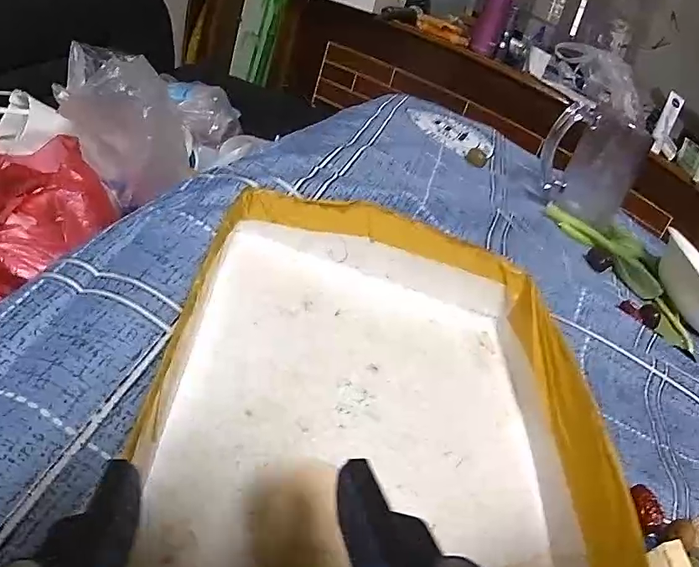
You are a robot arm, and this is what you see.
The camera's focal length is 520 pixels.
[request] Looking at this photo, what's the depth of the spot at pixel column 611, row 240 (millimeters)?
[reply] Around 554 mm.
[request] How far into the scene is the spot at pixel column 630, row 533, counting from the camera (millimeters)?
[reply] Around 169 mm.
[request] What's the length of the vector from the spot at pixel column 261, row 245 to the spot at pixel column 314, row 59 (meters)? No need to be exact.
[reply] Straight line: 1.13 m.
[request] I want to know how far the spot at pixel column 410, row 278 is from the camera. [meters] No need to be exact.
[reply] It's roughly 0.31 m from the lens.
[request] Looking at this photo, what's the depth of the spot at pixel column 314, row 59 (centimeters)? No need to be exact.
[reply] Close to 127 cm.
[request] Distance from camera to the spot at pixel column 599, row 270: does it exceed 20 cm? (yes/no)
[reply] yes
